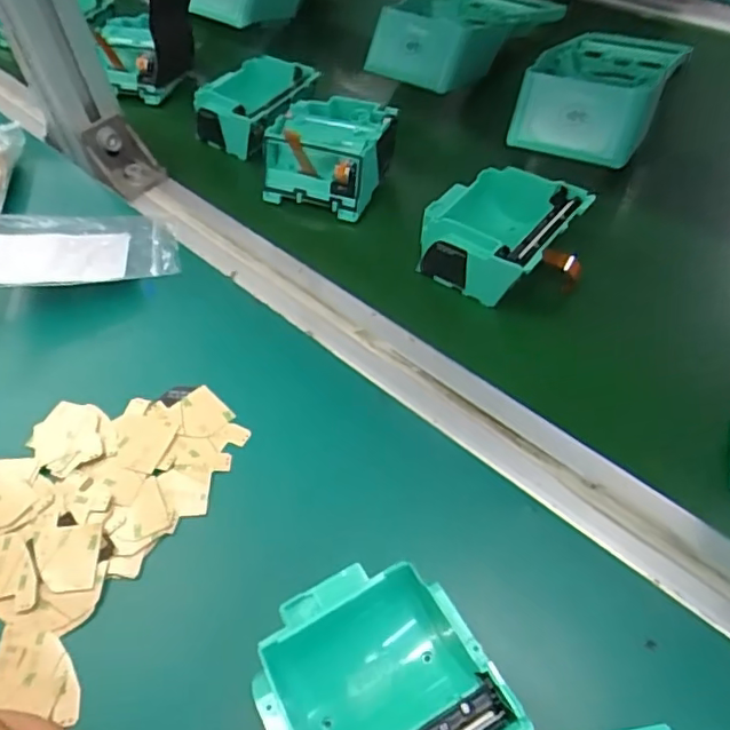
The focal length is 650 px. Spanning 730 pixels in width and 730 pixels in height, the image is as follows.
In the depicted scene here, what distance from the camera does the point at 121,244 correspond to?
40.6 cm

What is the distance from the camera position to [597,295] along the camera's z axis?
369 millimetres

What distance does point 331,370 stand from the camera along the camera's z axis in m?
0.342

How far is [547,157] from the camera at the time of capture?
428mm

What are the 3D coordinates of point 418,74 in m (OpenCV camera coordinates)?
(0.041, -0.226, 0.508)

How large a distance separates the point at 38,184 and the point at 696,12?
0.548m

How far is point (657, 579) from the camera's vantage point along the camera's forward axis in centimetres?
26.2

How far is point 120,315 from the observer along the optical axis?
0.375 meters

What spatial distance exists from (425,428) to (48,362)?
0.698 ft

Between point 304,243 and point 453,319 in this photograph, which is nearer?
point 453,319

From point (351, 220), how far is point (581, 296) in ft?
0.508

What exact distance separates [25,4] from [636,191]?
15.75 inches

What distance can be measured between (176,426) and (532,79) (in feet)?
1.016

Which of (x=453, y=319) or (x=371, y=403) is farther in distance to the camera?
(x=453, y=319)

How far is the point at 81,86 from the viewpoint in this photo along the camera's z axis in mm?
437

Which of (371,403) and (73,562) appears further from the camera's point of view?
(371,403)

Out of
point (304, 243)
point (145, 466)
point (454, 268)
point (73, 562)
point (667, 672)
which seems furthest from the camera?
point (304, 243)

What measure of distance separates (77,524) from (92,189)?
26.8cm

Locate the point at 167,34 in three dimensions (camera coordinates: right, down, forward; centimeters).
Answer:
(-9.3, -15.6, 30.8)

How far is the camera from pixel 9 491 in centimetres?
31.0

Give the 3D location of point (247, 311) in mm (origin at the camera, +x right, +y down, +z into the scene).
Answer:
(-67, -30, 372)

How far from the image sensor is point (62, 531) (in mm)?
292

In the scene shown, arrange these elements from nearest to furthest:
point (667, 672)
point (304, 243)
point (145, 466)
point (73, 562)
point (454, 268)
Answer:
point (667, 672) → point (73, 562) → point (145, 466) → point (454, 268) → point (304, 243)
